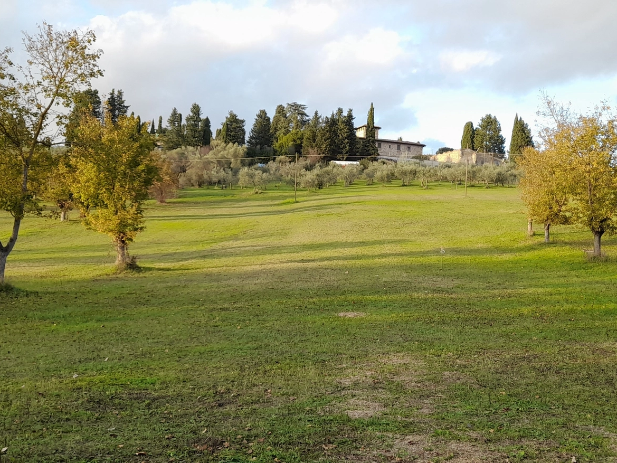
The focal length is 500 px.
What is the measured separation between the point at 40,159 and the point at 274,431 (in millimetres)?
15573

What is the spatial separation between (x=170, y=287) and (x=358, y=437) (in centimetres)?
1444

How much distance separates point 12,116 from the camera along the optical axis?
16.4 m

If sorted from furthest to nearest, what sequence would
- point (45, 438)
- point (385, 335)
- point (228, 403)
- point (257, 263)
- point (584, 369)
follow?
point (257, 263)
point (385, 335)
point (584, 369)
point (228, 403)
point (45, 438)

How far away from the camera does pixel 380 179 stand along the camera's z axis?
7589 cm

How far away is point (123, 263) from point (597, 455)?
21.9 meters

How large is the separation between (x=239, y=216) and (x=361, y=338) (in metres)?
36.4

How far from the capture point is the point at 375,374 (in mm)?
8010

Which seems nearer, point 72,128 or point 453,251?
point 72,128

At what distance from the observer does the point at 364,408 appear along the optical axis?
21.0 feet

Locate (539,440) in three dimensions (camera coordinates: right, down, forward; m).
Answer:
(2.50, 2.27, 5.23)

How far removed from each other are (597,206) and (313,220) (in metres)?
23.4

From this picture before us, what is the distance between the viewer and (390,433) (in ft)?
18.2

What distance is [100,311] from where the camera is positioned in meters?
14.5

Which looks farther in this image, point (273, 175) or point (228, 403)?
point (273, 175)

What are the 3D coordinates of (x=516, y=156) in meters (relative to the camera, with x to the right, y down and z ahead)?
(12.32, -4.42, 28.56)

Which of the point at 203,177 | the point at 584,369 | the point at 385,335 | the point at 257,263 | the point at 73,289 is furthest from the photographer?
the point at 203,177

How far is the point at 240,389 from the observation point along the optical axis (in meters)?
7.30

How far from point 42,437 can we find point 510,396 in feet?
19.0

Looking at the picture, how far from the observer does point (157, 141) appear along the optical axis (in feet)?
90.0

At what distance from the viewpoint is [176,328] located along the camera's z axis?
12.0m

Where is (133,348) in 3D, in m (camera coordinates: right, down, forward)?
(-3.46, 2.33, 10.07)

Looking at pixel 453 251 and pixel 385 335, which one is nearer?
pixel 385 335
